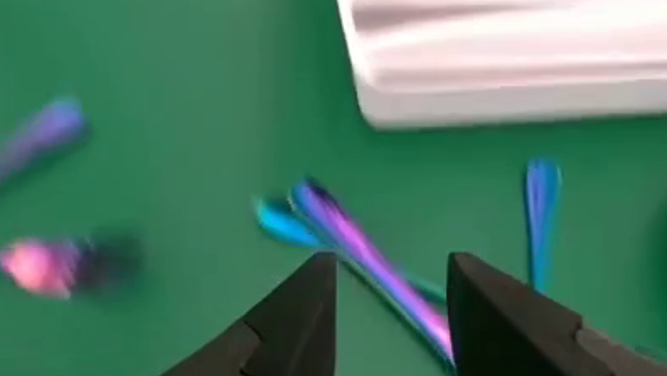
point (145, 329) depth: 246 millimetres
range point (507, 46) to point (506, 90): 44 millimetres
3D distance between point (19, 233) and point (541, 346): 263 millimetres
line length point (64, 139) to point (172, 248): 88 millimetres
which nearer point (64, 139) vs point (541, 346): Point (541, 346)
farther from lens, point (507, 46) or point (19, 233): Point (507, 46)
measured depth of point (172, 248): 266 millimetres
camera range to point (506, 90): 290 millimetres
